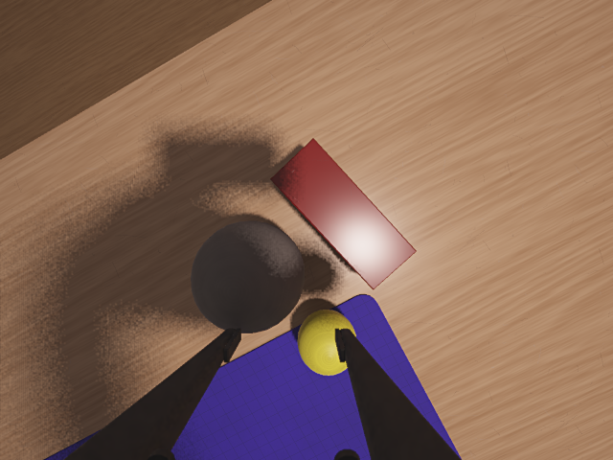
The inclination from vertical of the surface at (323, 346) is 68 degrees.
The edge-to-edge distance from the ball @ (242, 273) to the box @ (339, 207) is 1.5cm.
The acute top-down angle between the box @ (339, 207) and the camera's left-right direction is 47 degrees.
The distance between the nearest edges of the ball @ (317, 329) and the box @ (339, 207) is 2.7cm.
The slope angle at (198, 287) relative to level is 39 degrees.
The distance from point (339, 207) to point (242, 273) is 6.6cm.
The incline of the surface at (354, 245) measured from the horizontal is 0 degrees.
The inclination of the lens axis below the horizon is 86 degrees.
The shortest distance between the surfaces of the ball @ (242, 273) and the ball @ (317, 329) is 1.5cm.
